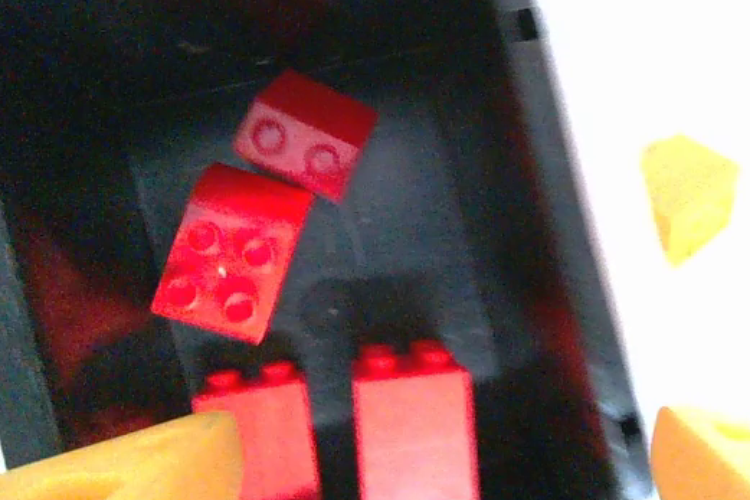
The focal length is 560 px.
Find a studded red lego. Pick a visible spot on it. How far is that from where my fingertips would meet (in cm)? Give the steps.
Where the fingertips would meet: pixel (447, 434), depth ≈ 9.4 cm
Studded red lego: pixel (413, 399), depth ≈ 15.5 cm
Forward = object depth − fingertip depth = 15.5 − 9.4 = 6.1 cm
Right of the fingertips ≈ -0.8 cm
Down from the fingertips ≈ 1.3 cm
Distance = √(forward² + right² + down²) = √(6.1² + (-0.8)² + 1.3²) = 6.3 cm
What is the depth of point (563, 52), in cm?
20.4
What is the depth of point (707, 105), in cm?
21.4
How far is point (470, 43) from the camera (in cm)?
14.3
